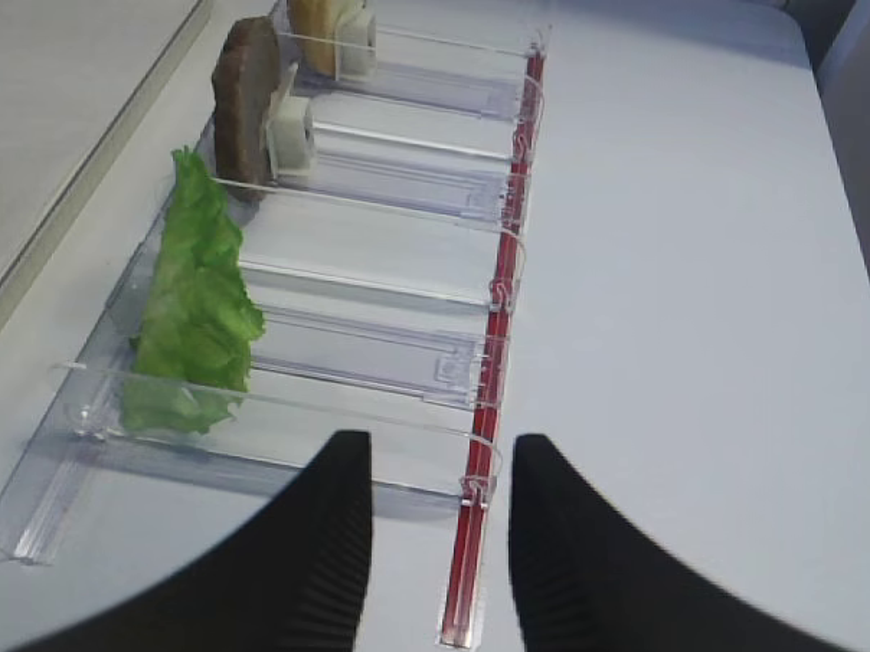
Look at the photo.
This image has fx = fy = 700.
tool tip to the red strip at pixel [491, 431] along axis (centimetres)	17.3
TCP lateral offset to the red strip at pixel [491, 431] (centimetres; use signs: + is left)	-2.0
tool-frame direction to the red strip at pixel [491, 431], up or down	down
